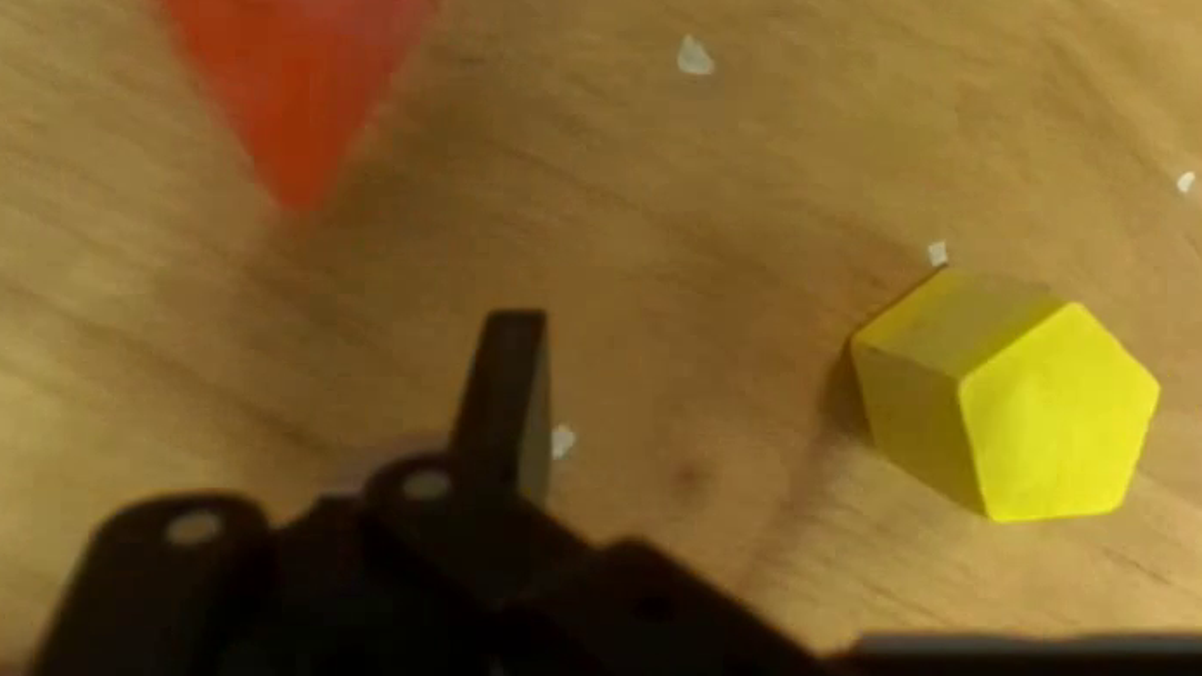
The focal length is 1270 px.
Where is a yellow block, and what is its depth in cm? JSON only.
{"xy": [1024, 407], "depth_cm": 21.5}
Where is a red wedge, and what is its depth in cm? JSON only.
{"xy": [300, 38], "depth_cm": 20.9}
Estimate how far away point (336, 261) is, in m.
0.216
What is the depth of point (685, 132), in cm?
23.1
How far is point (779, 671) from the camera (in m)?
0.085
